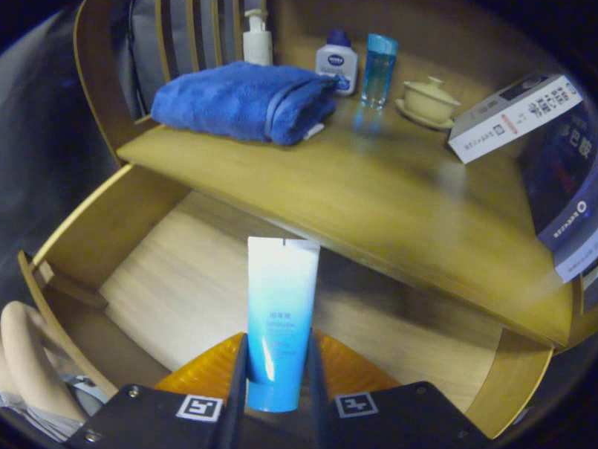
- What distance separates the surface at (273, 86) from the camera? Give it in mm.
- 168 mm.
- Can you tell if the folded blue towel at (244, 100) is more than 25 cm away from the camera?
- No.
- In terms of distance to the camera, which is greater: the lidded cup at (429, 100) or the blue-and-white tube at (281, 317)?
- The lidded cup.
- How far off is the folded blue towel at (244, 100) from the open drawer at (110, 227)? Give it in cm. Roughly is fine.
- 20 cm.
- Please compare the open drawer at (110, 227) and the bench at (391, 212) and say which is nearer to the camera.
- The bench.
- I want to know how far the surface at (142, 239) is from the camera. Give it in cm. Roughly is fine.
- 26 cm.
